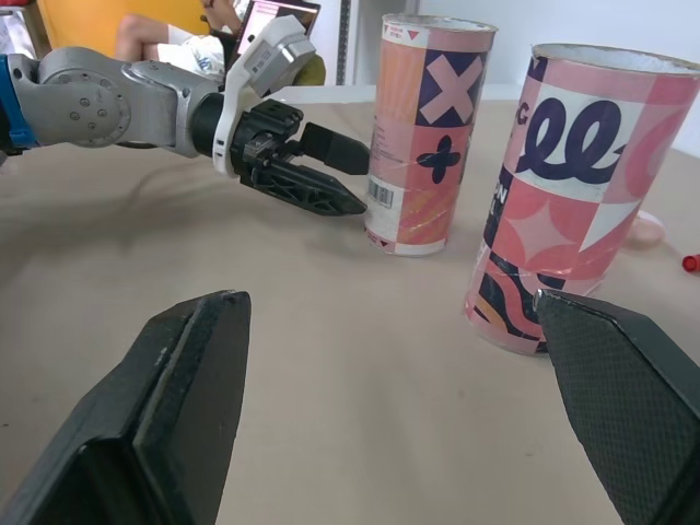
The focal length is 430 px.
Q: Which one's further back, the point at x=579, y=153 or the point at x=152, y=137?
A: the point at x=152, y=137
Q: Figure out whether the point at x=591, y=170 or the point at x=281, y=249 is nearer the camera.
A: the point at x=591, y=170
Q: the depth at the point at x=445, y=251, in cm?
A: 31.2 cm
